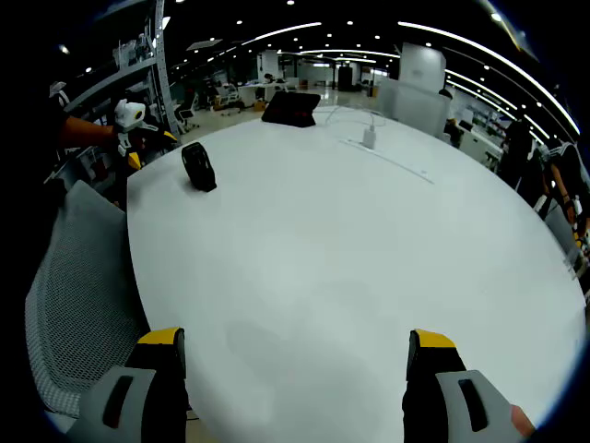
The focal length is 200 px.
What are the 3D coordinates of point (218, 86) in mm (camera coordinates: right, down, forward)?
(-1963, -3712, 3518)

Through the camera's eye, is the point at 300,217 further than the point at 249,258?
Yes

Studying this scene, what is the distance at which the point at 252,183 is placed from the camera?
0.349 metres

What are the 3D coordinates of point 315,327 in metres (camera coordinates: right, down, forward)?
(0.019, 0.092, 0.181)

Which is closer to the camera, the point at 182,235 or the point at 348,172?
the point at 182,235

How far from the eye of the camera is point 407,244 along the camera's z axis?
0.249 meters

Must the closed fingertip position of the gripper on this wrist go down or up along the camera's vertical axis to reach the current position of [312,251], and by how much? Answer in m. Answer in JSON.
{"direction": "up", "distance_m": 0.042}

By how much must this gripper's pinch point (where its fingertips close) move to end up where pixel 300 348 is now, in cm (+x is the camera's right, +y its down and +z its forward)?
(-0.1, 4.7, 4.1)

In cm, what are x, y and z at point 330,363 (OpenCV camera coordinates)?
(3.2, 12.1, 15.6)

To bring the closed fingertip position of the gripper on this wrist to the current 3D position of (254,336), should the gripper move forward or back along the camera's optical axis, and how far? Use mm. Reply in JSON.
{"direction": "forward", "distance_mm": 49}

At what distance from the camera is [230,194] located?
33.1 centimetres

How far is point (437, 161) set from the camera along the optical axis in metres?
0.451

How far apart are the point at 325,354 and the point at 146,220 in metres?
0.384

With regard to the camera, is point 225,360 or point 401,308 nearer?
point 225,360

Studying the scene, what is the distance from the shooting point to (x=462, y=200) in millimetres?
327

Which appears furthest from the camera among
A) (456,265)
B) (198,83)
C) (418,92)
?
(198,83)

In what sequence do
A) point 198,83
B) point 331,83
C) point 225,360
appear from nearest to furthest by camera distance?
point 225,360
point 198,83
point 331,83

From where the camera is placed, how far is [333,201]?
12.15 inches

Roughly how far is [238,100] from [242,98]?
0.366m

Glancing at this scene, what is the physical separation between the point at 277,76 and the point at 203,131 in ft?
9.357

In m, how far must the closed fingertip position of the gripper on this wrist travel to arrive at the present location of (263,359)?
0.075

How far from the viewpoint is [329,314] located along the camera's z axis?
7.48 inches

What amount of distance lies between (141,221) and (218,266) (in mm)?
235

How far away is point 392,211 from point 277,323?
0.244 m

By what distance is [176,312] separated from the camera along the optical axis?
186 millimetres

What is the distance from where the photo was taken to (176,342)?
8.3cm

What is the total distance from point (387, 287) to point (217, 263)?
0.695 ft
